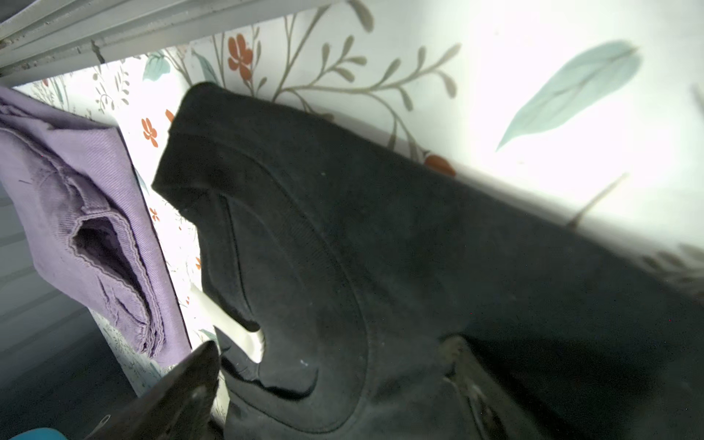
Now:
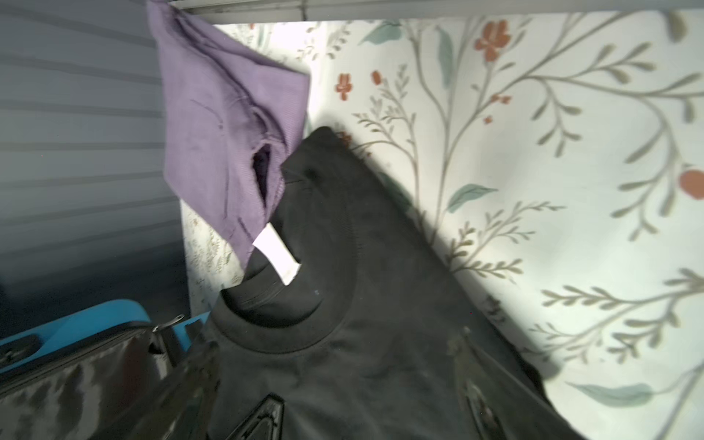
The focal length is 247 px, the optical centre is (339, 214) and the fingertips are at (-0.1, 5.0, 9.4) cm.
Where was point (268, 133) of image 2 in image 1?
[84, 208]
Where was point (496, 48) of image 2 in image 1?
[246, 65]
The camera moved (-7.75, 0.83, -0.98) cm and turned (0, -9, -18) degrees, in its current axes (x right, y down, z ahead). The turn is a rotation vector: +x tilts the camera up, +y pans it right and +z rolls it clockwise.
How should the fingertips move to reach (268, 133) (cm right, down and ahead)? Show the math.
Same point in image 1: (84, 208)
Lens distortion: small
With the camera's turn undone = (84, 208) rotated by (0, 9, 18) degrees = (165, 146)
Disparity in x = 165 - 268 = -103 px
Pixels from centre = 165 - 339 = -174 px
Depth = (focal length * move right - pixels from centre * move ahead) / disparity = (247 * (-7.75) - (-174) * (-0.98)) / (-103) = (-1914.25 - 170.52) / (-103) = -2084.77 / (-103) = 20.2 cm
Right of the camera ~ -5.8 cm
Down from the camera ~ -6.2 cm
Offset = (right, down, depth) - fingertips = (-5.8, -6.2, 20.2) - (-0.1, 5.0, 9.4) = (-5.7, -11.2, 10.8) cm
Would the fingertips close on that exact spot? no
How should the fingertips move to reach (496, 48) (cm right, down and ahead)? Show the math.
Same point in image 1: (246, 65)
Lens distortion: small
With the camera's turn undone = (246, 65) rotated by (0, 9, 18) degrees = (336, 55)
Disparity in x = 336 - 496 = -160 px
Pixels from centre = 336 - 339 = -3 px
Depth = (focal length * move right - pixels from centre * move ahead) / disparity = (247 * (-7.75) - (-3) * (-0.98)) / (-160) = (-1914.25 - 2.94) / (-160) = -1917.19 / (-160) = 12.0 cm
Right of the camera ~ 7.7 cm
Down from the camera ~ -7.6 cm
Offset = (right, down, depth) - fingertips = (7.7, -7.6, 12.0) - (-0.1, 5.0, 9.4) = (7.8, -12.6, 2.6) cm
Would the fingertips close on that exact spot? no
